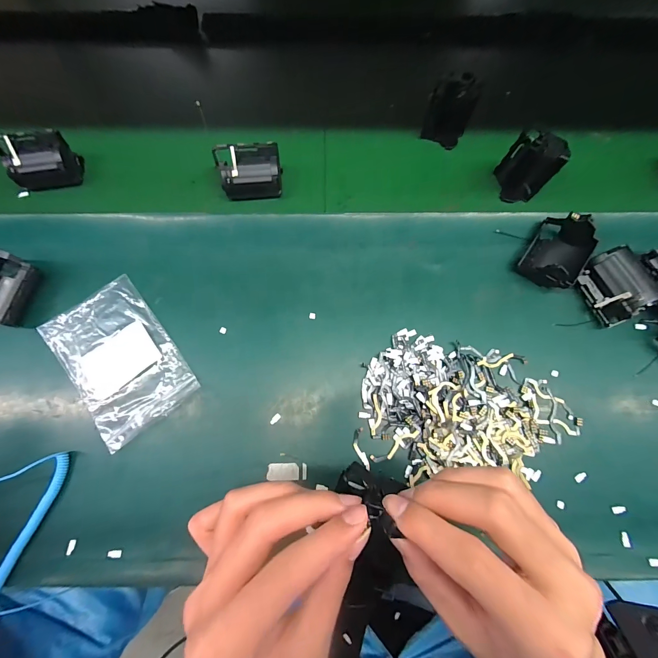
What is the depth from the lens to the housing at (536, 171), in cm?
36.4
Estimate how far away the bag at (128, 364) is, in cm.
32.1
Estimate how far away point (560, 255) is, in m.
0.317
